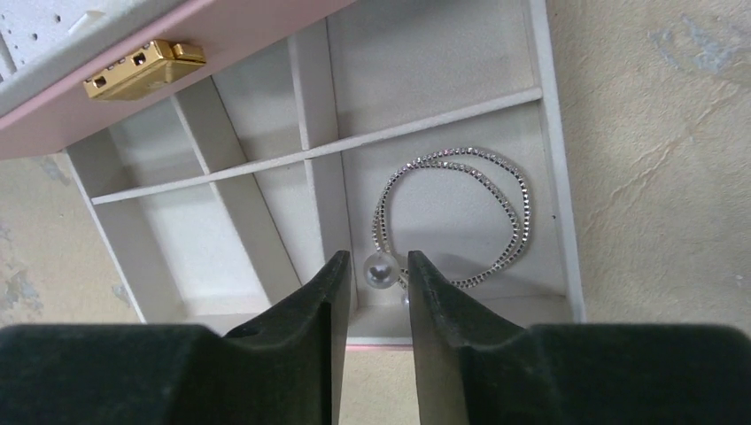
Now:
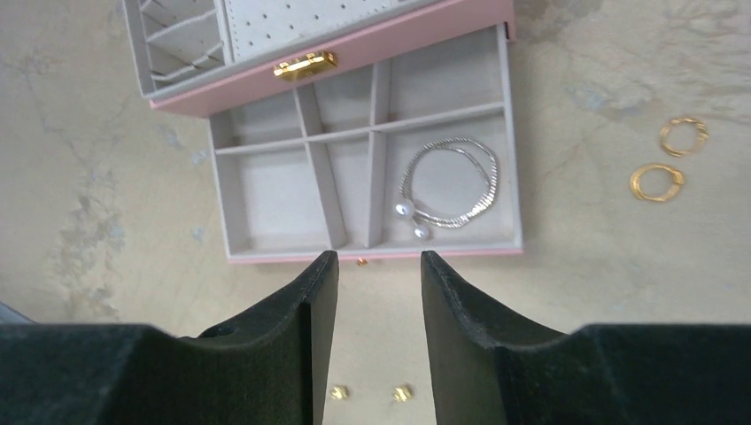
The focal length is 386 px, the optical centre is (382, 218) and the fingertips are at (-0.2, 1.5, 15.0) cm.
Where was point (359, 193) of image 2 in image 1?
[311, 241]
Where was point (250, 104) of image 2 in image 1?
[119, 123]
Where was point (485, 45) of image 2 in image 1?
out of view
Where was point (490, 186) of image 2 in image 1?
[518, 225]
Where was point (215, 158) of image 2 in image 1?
[94, 210]
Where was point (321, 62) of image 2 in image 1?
[161, 65]
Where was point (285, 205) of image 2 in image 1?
[215, 259]
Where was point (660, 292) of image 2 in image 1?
out of view
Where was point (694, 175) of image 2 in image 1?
out of view
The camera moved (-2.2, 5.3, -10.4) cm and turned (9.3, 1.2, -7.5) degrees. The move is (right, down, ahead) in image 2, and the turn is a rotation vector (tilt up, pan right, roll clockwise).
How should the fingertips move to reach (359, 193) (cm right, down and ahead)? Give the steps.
Match in image 1: (311, 241)
Lens distortion: small
With the camera's turn undone = (311, 241) rotated by (-9.3, -1.2, 7.5) degrees = (294, 295)
Parallax in y = 295 - 193 = 102 px
Pixels from centre = 295 - 218 = 77 px
Depth = (focal length * move down - pixels from centre * move ahead) / parallax = (386 * 5.3 - 77 * (-10.4)) / 102 = (2045.8 - (-800.8)) / 102 = 2846.6 / 102 = 27.9 cm
Right of the camera = (x - centre x) * depth / focal length = (359 - 382) * 27.9 / 386 = -1.7 cm
Down from the camera = (y - centre y) * depth / focal length = (193 - 218) * 27.9 / 386 = -1.8 cm
From the fingertips = (right, down, depth) - fingertips = (-1.7, -1.8, 27.9) - (-0.2, 1.5, 15.0) = (-1.5, -3.3, 12.9) cm
Would the fingertips close on that exact spot? no
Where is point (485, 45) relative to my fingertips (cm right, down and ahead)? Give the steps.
Match in image 1: out of view, so can't triangulate
Depth by eye ≈ 23.6 cm
Right of the camera ≈ 6.4 cm
Down from the camera ≈ -10.7 cm
From the fingertips = (right, down, depth) - fingertips = (6.4, -10.7, 23.6) - (-0.2, 1.5, 15.0) = (6.6, -12.2, 8.6) cm
Would the fingertips close on that exact spot? no
